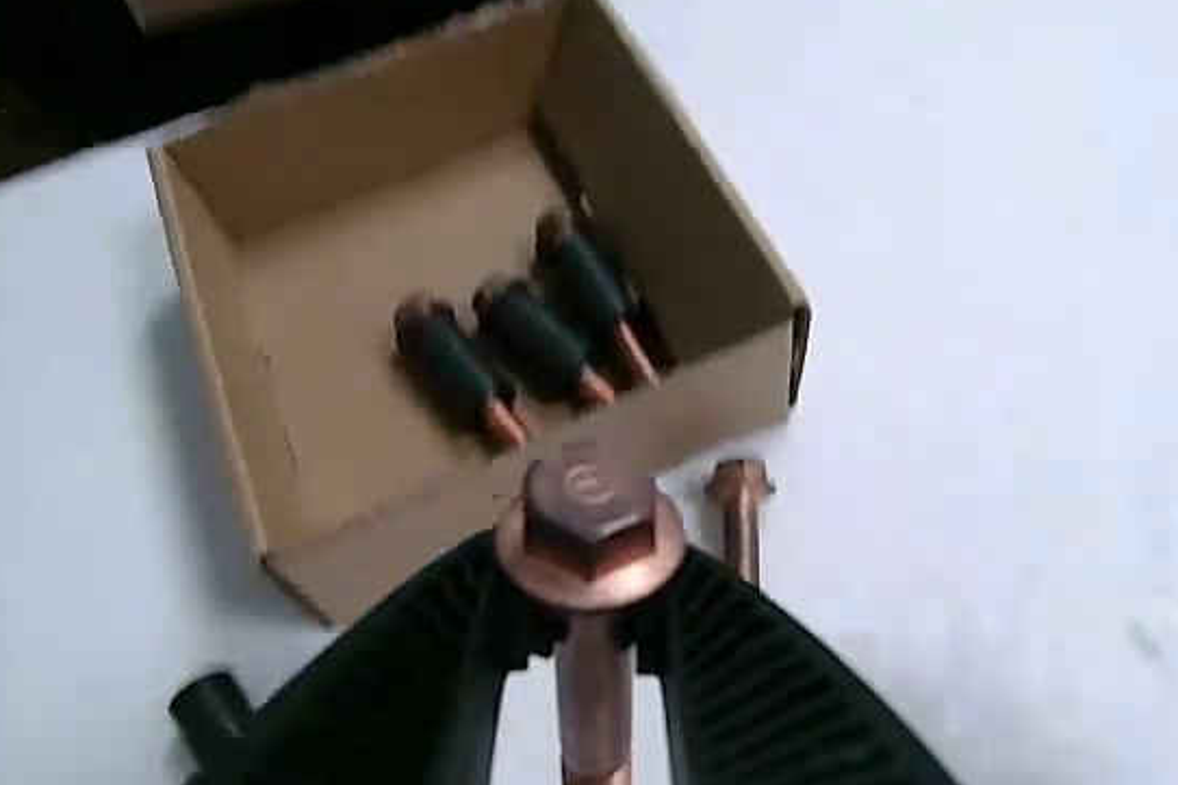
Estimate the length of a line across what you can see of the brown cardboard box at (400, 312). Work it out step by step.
True size ≈ 15.5 cm
Opposite edges: (214, 399), (715, 165)
Size in the image = √((715 − 214)² + (399 − 165)²) = 553 px
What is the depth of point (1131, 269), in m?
0.321
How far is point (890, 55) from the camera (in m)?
0.383
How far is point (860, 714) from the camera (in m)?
0.092
